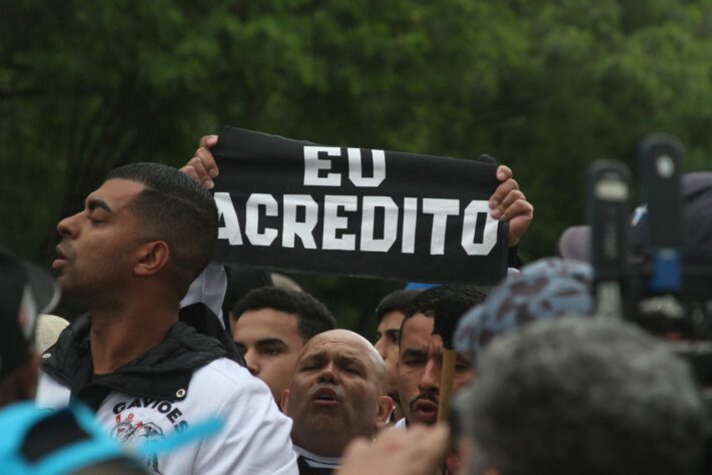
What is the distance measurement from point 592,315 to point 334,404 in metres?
6.84

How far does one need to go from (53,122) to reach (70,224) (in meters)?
24.5

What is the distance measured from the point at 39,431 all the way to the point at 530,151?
120 ft

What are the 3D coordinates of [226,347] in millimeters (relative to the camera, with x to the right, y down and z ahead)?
(-428, 363, 10312)

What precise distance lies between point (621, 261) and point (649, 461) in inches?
32.5

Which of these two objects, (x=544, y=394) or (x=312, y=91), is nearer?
(x=544, y=394)

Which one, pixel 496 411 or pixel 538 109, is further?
pixel 538 109

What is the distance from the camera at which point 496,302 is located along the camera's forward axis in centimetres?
543

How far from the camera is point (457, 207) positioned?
11750 millimetres

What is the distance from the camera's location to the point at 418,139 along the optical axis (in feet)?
109

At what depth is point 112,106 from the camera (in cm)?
3222

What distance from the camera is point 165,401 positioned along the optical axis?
30.6ft

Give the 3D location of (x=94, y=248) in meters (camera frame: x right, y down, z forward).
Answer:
(-0.83, 0.03, 9.93)

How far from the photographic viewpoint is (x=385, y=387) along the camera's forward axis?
12.6 metres

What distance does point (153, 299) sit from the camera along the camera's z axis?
10.0 meters

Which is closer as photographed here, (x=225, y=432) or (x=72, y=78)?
(x=225, y=432)

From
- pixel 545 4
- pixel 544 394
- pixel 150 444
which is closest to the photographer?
pixel 544 394

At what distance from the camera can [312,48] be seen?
102 feet

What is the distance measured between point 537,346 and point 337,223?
718 centimetres

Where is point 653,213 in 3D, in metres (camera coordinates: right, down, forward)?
(0.51, -0.04, 5.32)

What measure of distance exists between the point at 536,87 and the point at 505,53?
10.3ft

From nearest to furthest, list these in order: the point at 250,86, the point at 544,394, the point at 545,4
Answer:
1. the point at 544,394
2. the point at 250,86
3. the point at 545,4

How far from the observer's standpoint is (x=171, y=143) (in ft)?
105
